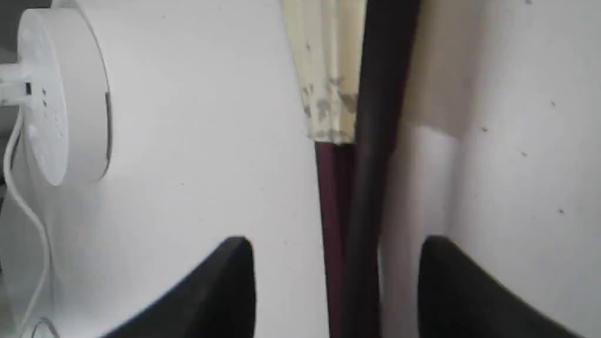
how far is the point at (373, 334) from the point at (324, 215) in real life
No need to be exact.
5 cm
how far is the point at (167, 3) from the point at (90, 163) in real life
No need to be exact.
17 cm
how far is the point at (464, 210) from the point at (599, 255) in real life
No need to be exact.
4 cm
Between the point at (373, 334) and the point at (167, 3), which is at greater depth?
the point at (167, 3)
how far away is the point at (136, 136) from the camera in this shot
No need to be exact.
38 cm
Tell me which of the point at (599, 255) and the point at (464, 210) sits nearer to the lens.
the point at (599, 255)
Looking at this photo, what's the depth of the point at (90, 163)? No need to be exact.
42 cm
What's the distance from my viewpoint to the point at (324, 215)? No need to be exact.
19 cm
